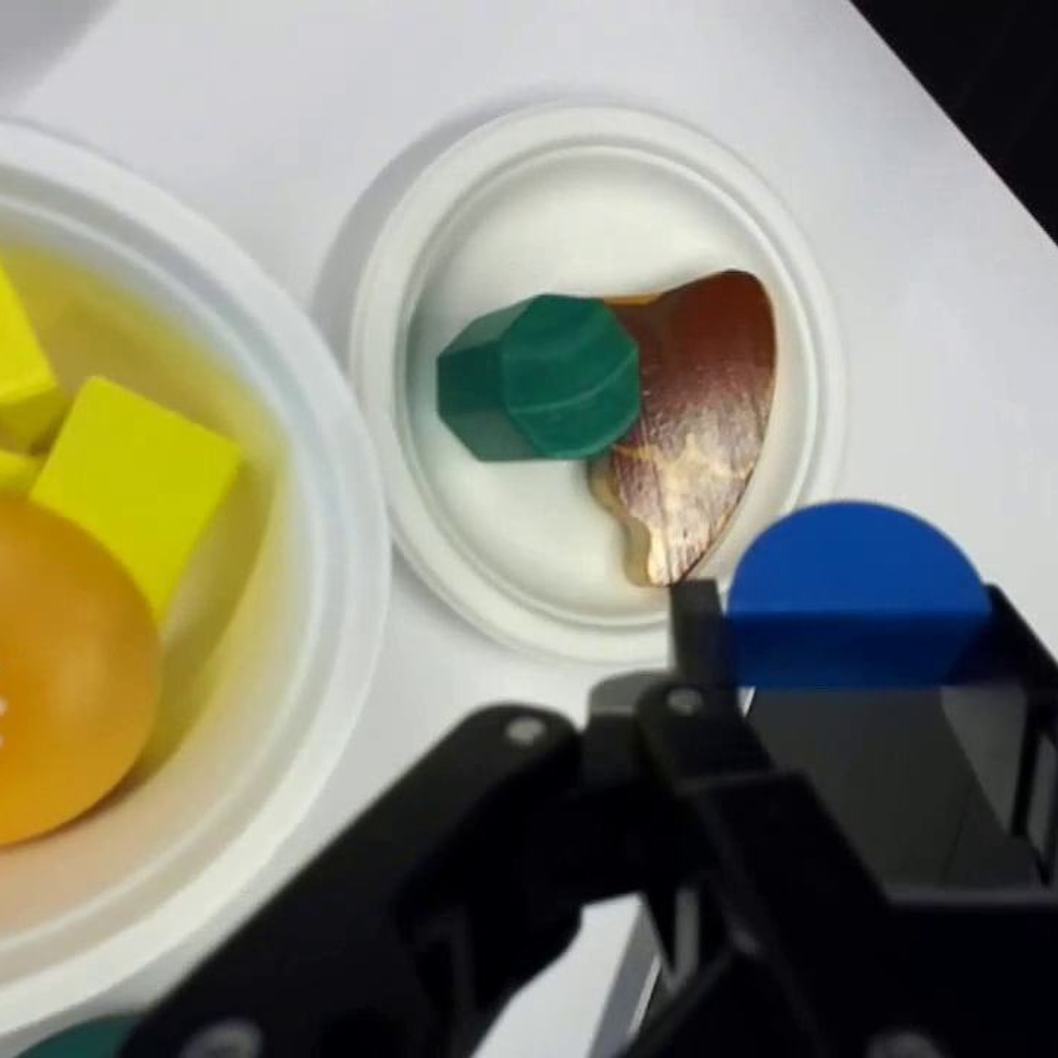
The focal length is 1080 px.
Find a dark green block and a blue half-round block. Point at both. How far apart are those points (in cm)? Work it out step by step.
Dark green block: at (547, 381), depth ~ 25.0 cm
Blue half-round block: at (858, 579), depth ~ 15.7 cm
Gap across the image ~ 6.8 cm
Depth gap = 25.0 - 15.7 = 9.3 cm
Straight-line distance = sqrt(gap across the image**2 + depth gap**2) = sqrt(6.8**2 + 9.3**2) = 11.5 cm
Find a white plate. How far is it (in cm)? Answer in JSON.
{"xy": [516, 545], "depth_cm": 29.0}
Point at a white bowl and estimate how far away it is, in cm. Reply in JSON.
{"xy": [343, 589], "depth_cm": 21.7}
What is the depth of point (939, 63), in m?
1.381
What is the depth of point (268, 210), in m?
0.252
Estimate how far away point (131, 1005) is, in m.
0.247
